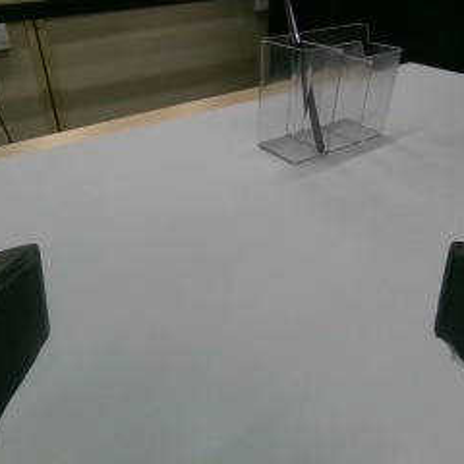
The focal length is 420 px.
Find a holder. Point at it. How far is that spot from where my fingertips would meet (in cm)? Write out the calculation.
Where the fingertips would meet: at (235, 260), depth ≈ 11.4 cm
Holder: at (327, 74), depth ≈ 35.2 cm
Forward = object depth - fingertip depth = 35.2 - 11.4 = 23.8 cm
Right of the fingertips ≈ 9.8 cm
Down from the fingertips ≈ -14.1 cm
Total distance = sqrt(forward^2 + right^2 + down^2) = sqrt(23.8^2 + 9.8^2 + (-14.1)^2) = 29.3 cm
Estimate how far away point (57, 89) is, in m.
1.430
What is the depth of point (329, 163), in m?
0.388
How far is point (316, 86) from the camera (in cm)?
35.2
